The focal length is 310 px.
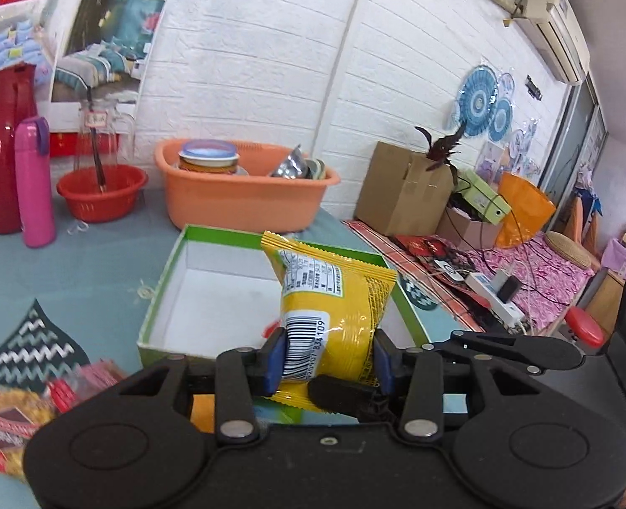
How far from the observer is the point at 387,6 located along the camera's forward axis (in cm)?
63.0

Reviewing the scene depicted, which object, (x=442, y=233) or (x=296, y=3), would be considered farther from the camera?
(x=442, y=233)

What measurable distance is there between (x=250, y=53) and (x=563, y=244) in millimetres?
1886

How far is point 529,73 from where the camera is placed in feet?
3.49

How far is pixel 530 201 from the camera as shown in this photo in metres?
1.07

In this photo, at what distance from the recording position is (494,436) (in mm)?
50

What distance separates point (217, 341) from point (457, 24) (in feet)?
3.70

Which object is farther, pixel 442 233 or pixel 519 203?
pixel 519 203

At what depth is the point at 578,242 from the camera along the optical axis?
2003 mm

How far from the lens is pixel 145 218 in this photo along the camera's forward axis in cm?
51.3

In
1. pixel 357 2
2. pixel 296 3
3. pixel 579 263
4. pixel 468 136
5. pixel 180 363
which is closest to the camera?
pixel 180 363

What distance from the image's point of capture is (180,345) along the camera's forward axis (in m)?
0.30

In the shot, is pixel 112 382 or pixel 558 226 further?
pixel 558 226

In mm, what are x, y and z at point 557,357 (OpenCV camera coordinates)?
(143, 60, 135)

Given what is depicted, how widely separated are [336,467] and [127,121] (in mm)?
609

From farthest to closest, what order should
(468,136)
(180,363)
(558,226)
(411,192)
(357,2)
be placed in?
(558,226), (468,136), (411,192), (357,2), (180,363)

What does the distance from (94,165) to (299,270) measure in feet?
1.82

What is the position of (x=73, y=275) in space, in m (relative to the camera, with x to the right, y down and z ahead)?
(-0.333, 0.026, 0.338)

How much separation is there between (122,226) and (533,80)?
5.860 feet

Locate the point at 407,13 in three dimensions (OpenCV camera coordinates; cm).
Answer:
(25.6, -69.3, 66.5)

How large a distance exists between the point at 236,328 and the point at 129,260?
20.2 cm

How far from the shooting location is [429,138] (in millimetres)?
824

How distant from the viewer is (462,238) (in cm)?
94.7
